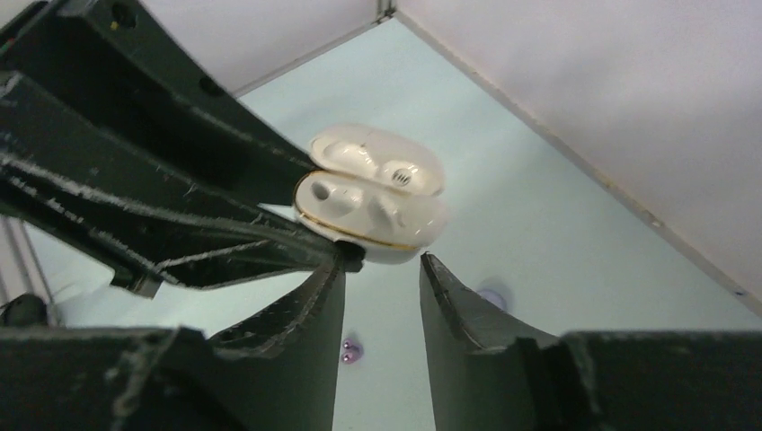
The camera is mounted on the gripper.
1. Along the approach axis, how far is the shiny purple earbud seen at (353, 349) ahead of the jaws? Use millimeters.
90 mm
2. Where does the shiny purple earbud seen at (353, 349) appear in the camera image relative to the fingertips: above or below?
below
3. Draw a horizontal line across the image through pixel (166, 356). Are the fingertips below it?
no
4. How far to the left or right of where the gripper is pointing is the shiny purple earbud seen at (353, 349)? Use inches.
1.4 in left
